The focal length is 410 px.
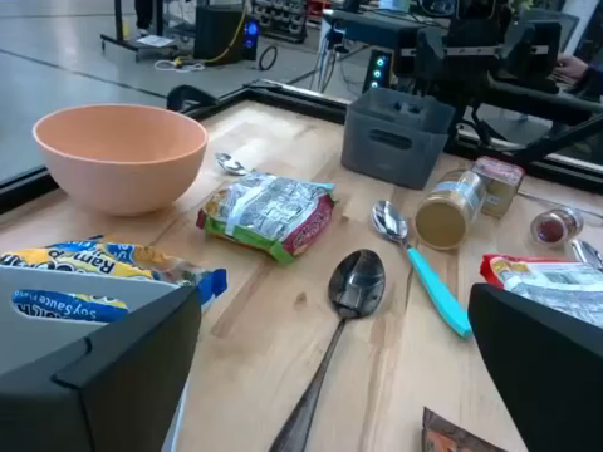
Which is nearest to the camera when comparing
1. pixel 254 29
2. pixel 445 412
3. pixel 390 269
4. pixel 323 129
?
pixel 445 412

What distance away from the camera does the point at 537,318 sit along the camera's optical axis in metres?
0.08

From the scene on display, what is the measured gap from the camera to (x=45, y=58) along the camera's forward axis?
386.0 centimetres

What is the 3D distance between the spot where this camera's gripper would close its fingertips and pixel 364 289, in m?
0.23

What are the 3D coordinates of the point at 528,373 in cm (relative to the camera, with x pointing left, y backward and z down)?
(-4.7, -8.4, 3.1)

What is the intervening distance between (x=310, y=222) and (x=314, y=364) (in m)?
0.14

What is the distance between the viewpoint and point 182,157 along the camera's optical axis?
349 millimetres

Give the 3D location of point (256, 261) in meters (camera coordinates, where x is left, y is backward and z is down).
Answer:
(0.040, -0.366, 0.032)

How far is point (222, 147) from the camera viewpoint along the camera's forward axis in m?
0.57

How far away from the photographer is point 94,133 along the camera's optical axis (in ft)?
1.36

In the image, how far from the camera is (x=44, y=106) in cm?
292.1

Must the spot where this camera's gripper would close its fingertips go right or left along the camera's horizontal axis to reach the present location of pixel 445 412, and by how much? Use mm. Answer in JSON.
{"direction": "right", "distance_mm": 84}

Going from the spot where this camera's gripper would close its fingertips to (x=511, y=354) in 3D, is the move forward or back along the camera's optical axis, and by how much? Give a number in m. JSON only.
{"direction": "back", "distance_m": 0.021}

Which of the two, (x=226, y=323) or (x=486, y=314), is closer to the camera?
(x=486, y=314)

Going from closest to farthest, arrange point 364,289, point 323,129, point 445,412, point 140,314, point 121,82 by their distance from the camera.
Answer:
point 140,314, point 445,412, point 364,289, point 323,129, point 121,82

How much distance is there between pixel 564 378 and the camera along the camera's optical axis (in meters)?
0.07

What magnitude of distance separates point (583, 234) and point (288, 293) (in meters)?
0.42

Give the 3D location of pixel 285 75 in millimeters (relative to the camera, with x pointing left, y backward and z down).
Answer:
(182, -4657, -1715)

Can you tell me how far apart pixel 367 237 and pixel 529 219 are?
0.26 meters

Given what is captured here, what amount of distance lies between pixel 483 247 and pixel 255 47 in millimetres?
5096

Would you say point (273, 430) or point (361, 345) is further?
point (361, 345)

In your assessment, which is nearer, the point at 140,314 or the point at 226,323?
the point at 140,314

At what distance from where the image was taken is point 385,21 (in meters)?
1.12

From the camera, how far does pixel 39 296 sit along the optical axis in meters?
0.20

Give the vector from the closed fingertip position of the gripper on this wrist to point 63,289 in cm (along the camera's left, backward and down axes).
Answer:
(12.8, -9.1, 1.2)

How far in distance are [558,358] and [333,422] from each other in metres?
0.20

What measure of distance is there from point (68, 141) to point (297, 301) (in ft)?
0.88
